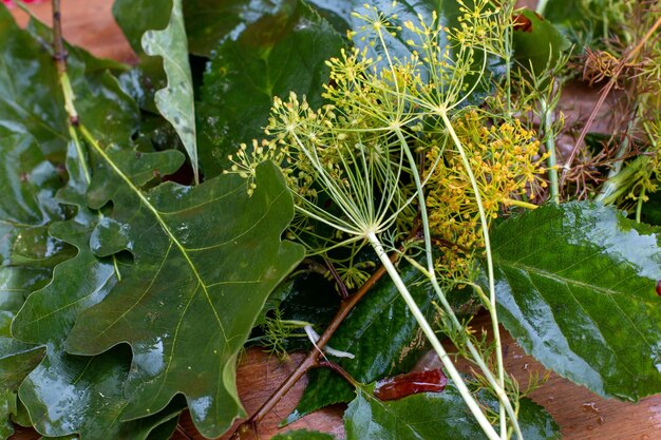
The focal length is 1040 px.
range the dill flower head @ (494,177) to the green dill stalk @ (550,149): 4 cm
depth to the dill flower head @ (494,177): 31 cm
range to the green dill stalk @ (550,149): 35 cm
